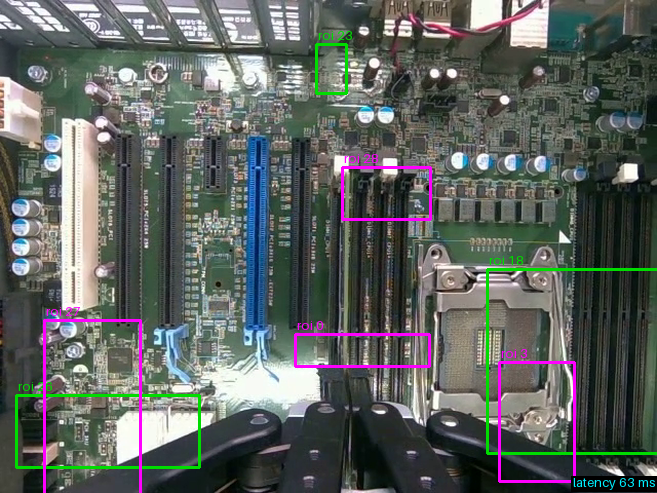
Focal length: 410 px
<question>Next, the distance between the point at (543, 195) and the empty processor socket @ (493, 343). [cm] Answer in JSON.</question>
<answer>{"estimate_cm": 7.9}</answer>
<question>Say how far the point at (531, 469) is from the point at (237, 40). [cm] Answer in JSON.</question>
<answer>{"estimate_cm": 19.5}</answer>
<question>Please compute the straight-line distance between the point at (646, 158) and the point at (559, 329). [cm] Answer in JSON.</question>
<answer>{"estimate_cm": 10.0}</answer>
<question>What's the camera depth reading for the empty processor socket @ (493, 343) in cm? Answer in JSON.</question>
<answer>{"estimate_cm": 20.3}</answer>
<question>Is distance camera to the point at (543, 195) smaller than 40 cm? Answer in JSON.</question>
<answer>{"estimate": true}</answer>
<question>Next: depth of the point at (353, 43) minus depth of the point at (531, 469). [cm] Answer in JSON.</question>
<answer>{"estimate_cm": 11.9}</answer>
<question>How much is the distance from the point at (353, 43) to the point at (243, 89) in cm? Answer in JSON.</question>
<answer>{"estimate_cm": 5.9}</answer>
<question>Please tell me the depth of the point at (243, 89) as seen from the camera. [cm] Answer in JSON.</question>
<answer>{"estimate_cm": 19.7}</answer>
